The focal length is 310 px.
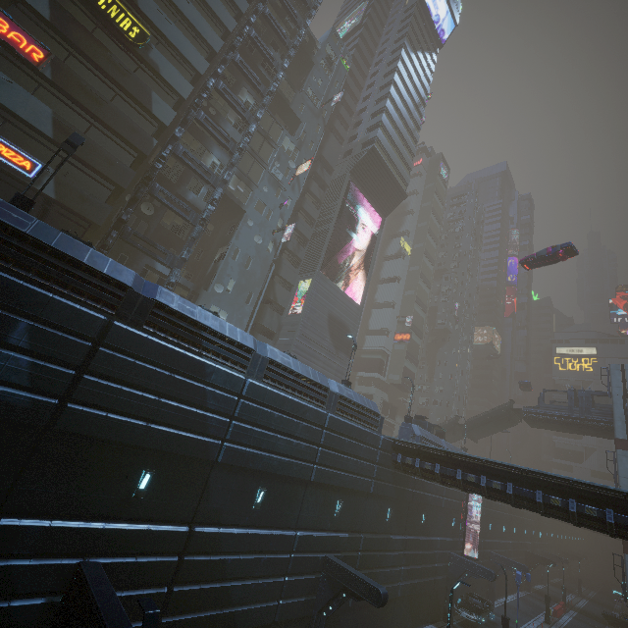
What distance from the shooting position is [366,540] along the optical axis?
19703 millimetres

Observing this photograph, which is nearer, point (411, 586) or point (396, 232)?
point (411, 586)

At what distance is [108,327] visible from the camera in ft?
34.8

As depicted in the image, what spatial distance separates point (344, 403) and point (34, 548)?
580 inches

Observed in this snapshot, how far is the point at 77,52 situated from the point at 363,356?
54586 mm

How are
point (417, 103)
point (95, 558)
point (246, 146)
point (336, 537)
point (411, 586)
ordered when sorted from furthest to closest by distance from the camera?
point (417, 103) > point (246, 146) > point (411, 586) > point (336, 537) > point (95, 558)

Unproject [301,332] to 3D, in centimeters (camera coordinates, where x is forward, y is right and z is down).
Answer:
(3225, -126, 186)

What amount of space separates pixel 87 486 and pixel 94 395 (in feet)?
9.37

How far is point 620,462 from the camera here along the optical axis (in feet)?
102

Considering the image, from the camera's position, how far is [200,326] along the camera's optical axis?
13344 mm

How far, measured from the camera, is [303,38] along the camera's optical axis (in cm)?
3791

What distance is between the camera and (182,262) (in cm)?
2356

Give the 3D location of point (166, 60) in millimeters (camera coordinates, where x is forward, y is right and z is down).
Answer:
(22469, -10567, -18151)

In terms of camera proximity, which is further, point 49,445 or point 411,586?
point 411,586

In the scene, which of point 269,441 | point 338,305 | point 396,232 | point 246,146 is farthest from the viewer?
point 396,232

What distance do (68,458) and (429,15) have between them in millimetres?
76691

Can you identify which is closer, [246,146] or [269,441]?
[269,441]

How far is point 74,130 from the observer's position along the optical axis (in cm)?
1823

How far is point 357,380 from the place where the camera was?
2335 inches

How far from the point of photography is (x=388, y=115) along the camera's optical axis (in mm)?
42750

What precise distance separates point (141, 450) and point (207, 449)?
8.07 feet

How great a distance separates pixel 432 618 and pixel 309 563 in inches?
707

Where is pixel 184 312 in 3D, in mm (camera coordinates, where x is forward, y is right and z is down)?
(13023, -5352, -61)
